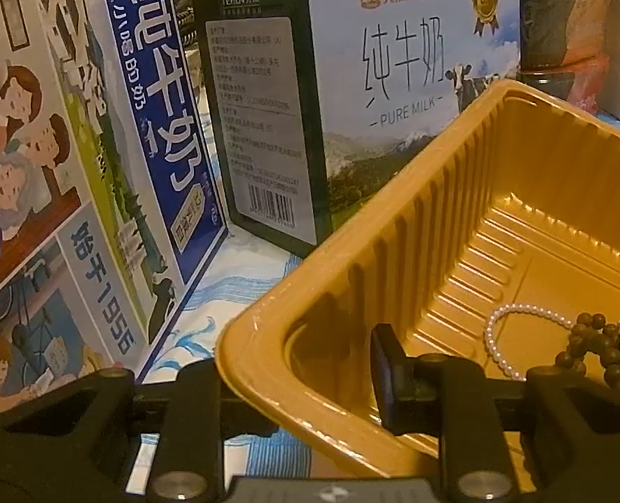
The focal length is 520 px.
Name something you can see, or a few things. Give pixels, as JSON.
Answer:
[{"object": "brown bead string", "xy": [584, 346]}, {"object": "pearl bracelet", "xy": [514, 325]}]

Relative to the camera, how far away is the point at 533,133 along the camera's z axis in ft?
0.953

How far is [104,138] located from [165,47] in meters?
0.100

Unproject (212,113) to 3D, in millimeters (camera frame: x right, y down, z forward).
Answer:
(-75, -103, 379)

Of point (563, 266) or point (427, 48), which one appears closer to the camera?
point (563, 266)

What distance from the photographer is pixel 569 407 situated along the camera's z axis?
0.238ft

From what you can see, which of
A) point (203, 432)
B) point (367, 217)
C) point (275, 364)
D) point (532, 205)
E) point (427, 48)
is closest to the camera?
point (203, 432)

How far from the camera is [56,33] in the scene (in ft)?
0.682

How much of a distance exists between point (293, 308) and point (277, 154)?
0.724ft

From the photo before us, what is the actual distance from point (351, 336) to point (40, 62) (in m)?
0.177

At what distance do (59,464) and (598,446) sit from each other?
0.074m

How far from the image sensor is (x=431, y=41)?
1.134 ft

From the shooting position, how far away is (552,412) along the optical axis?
0.239 feet

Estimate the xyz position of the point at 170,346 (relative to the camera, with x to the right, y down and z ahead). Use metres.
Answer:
(-0.084, 0.058, 0.304)

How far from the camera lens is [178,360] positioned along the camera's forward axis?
0.292 meters

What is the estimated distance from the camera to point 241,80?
33.3cm

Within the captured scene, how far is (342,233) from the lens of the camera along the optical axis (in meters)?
0.161

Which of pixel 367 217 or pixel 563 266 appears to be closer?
pixel 367 217
